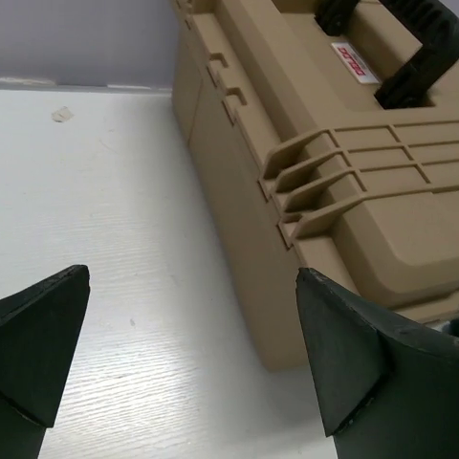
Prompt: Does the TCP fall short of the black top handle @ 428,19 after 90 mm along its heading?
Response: yes

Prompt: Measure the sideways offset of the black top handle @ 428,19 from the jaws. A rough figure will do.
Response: right 167 mm

